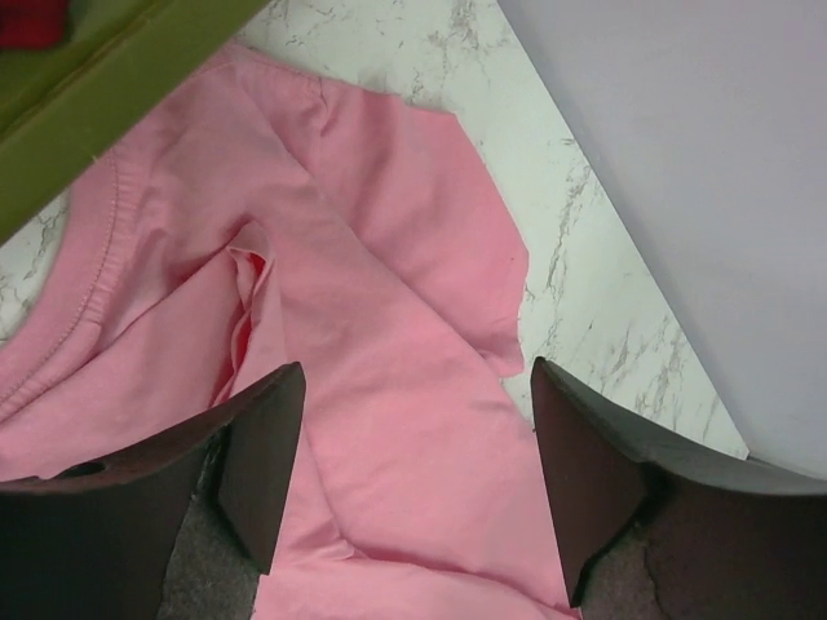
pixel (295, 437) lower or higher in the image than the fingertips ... Lower
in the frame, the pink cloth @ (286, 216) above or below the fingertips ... Above
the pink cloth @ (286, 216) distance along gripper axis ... 0.115 meters
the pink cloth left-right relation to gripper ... Left
